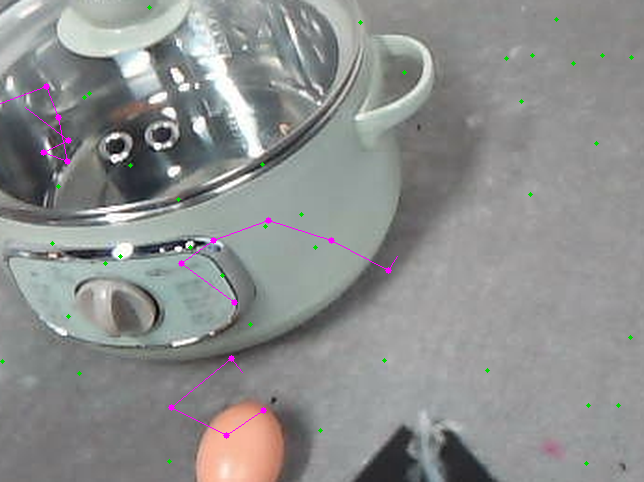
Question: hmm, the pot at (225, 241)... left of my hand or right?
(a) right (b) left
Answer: b

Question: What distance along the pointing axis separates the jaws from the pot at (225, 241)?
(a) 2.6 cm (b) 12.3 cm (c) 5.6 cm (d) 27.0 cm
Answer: d

